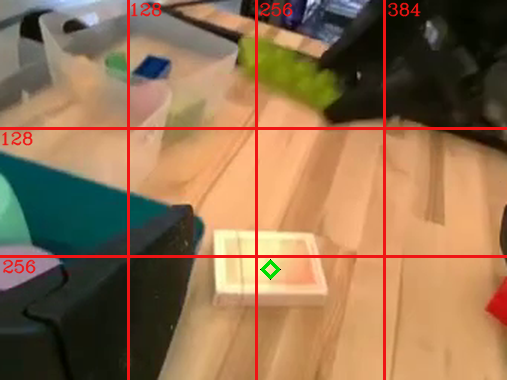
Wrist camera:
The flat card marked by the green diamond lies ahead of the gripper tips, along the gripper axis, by 24.2 cm.
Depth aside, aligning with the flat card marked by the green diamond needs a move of 4.6 cm left and 17.8 cm down.
